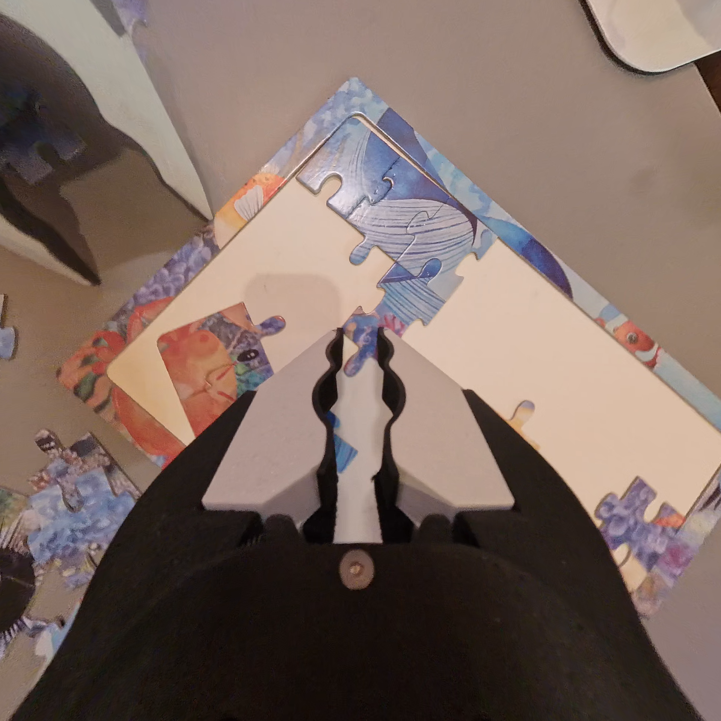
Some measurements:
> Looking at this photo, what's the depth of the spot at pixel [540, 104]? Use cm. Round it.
~17 cm
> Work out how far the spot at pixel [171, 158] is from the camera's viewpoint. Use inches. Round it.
~5 in
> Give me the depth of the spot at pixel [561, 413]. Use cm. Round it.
~16 cm
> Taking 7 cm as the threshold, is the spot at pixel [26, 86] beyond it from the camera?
yep
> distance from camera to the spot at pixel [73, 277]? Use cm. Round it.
~14 cm
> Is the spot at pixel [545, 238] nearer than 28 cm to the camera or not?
yep
